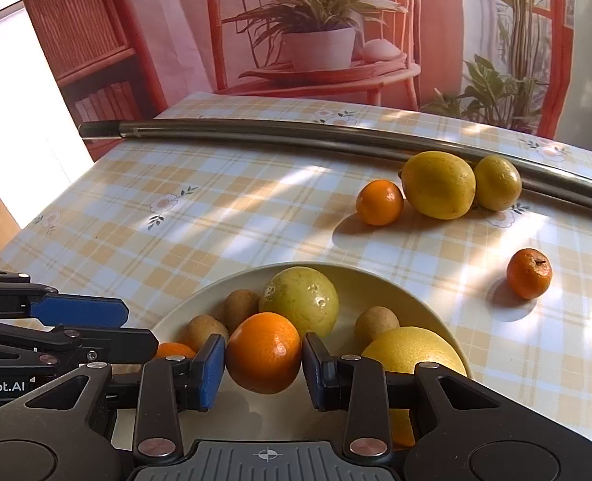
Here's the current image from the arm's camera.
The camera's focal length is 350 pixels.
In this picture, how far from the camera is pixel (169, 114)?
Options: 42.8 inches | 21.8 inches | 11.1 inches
21.8 inches
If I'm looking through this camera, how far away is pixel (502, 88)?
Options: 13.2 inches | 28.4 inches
28.4 inches
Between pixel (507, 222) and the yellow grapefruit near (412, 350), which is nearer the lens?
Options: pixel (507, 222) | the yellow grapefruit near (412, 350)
the yellow grapefruit near (412, 350)
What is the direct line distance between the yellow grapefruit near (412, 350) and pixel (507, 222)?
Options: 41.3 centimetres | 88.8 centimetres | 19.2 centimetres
19.2 centimetres
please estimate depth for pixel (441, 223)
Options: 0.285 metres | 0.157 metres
0.285 metres
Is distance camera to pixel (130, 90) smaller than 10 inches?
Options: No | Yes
No
